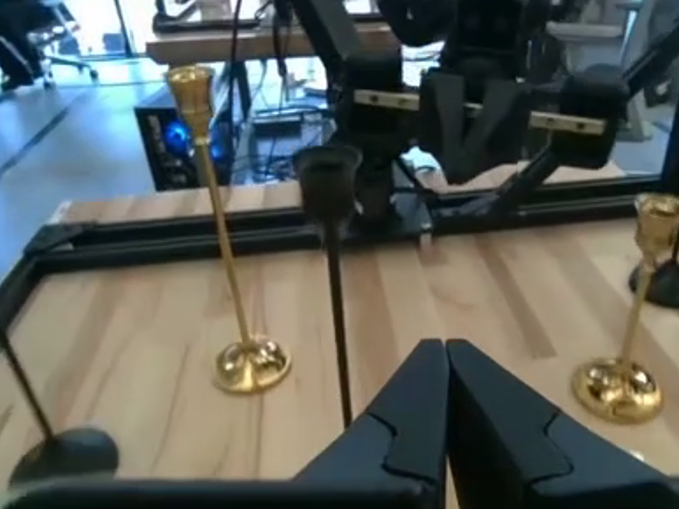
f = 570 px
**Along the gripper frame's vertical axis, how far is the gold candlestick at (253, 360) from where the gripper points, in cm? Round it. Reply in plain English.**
The gripper's vertical error to the gold candlestick at (253, 360), expressed in its own frame, is 18cm down.

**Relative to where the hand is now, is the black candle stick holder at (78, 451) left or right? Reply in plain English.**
The black candle stick holder at (78, 451) is positioned to the gripper's left.

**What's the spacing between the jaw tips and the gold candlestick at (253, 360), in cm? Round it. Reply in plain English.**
The separation between the fingertips and the gold candlestick at (253, 360) measures 40cm.

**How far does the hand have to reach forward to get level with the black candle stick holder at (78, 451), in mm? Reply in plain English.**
The forward offset of the black candle stick holder at (78, 451) from the gripper's fingertips along the gripper's pointing direction is 240mm.

